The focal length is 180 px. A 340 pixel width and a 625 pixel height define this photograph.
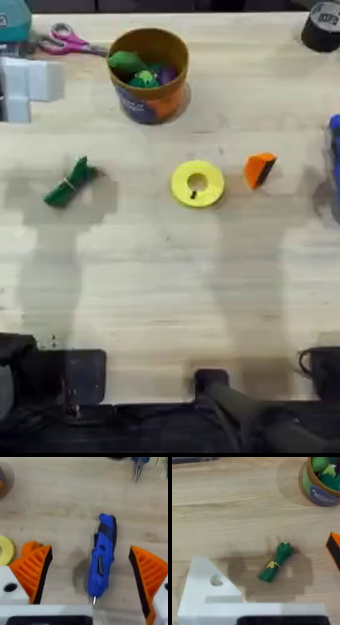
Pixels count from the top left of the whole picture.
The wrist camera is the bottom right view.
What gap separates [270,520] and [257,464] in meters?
0.17

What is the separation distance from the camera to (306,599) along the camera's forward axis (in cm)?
41.4

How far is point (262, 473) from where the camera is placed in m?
0.48

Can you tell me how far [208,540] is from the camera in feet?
1.42

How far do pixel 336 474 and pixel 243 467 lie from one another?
0.752ft

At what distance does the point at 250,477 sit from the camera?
0.48 meters

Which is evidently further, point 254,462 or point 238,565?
point 254,462

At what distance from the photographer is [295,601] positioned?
0.41 metres

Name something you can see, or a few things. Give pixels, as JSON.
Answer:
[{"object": "bare white holder", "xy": [207, 591]}]

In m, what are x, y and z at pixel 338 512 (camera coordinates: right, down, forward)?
(0.201, -0.071, 0.466)

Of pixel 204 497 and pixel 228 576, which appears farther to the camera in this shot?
pixel 204 497

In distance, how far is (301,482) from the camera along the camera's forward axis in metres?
0.48

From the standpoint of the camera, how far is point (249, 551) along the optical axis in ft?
1.42

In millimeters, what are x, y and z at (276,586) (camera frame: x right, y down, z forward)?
(44, 103, 417)

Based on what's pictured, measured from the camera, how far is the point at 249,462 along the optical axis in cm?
49.0

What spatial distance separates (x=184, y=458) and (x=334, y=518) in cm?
42.3

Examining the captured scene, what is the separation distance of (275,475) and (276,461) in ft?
0.14
